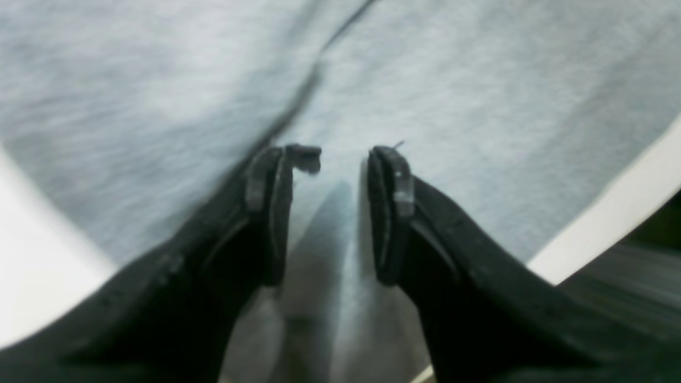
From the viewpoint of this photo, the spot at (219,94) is 11.6 centimeters away.
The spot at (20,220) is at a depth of 10.3 centimeters.
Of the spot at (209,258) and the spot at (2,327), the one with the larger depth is the spot at (2,327).
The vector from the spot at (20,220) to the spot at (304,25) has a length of 12.0 centimeters.
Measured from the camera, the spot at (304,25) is 12.3 centimeters away.
